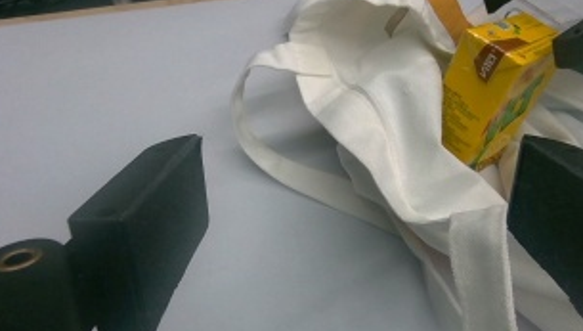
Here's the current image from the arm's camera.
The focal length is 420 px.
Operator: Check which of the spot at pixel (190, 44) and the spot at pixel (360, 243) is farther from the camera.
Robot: The farther one is the spot at pixel (190, 44).
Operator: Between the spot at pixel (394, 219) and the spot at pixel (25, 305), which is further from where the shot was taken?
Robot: The spot at pixel (394, 219) is further.
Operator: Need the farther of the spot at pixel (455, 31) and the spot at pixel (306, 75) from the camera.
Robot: The spot at pixel (455, 31).
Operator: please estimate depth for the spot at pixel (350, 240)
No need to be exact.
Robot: Roughly 0.26m from the viewpoint.
